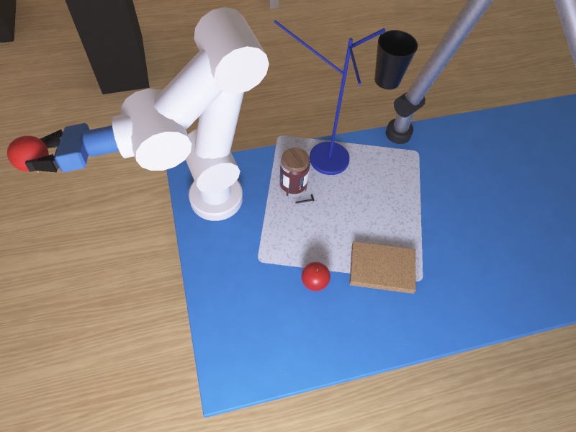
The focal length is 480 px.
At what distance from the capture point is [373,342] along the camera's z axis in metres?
1.12

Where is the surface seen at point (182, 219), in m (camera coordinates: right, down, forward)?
(-0.276, 0.010, 1.266)

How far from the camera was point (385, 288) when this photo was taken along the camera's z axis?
117.7 cm

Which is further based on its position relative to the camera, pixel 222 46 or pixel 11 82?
pixel 11 82

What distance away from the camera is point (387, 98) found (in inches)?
94.18

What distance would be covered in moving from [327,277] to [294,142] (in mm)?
456

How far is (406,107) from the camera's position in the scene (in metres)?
1.30

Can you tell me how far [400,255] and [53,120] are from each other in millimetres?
1791

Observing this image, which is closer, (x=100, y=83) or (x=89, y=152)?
(x=89, y=152)

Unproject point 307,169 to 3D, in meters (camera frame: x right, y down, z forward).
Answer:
(0.048, -0.118, 1.229)

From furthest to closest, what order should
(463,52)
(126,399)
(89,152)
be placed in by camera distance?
1. (463,52)
2. (126,399)
3. (89,152)

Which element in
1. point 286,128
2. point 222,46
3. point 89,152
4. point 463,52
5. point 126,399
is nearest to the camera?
point 222,46

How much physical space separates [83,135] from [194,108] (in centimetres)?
21.4

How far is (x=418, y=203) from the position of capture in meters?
1.32

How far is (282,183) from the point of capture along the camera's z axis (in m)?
1.28

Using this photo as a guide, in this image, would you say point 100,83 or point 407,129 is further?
point 100,83

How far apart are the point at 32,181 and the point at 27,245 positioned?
315 mm

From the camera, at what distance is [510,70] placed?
2530 millimetres

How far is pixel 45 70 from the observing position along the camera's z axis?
2399 millimetres

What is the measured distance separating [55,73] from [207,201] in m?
1.63

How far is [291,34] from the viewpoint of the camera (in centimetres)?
109.2

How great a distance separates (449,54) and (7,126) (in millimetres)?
1982

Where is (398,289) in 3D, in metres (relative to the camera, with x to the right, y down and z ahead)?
(0.268, 0.179, 1.175)
